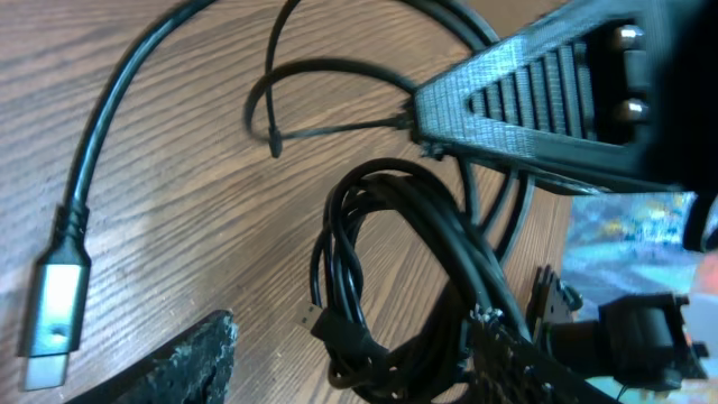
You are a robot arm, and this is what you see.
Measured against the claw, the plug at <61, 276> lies left.
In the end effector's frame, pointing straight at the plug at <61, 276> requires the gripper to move down.
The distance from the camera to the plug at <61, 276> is 18.1 centimeters.
